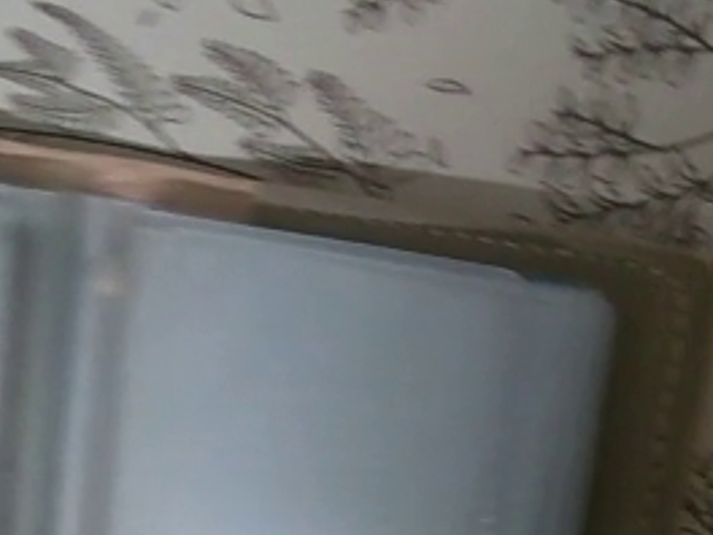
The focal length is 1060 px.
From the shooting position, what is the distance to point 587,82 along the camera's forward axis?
0.12 metres

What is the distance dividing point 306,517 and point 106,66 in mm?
68

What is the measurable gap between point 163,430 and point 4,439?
27 millimetres

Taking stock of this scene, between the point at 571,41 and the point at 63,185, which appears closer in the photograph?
the point at 571,41

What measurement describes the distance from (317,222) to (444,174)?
0.056 ft

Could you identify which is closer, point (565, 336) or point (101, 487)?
point (565, 336)

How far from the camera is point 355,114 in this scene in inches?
5.33

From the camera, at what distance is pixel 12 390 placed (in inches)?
5.80

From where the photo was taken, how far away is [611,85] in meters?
0.12

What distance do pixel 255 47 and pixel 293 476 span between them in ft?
0.18

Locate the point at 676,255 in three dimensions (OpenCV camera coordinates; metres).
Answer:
(0.037, -0.001, 0.121)

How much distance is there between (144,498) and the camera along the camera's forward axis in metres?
0.14

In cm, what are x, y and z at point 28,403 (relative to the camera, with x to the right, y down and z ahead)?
(-4.6, 1.9, 14.6)

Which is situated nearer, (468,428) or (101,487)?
(468,428)

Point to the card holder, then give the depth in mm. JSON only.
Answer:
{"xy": [168, 474], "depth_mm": 139}

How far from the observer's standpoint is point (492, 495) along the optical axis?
0.12m

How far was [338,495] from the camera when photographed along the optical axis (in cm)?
12.9

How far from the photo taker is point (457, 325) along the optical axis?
0.12m
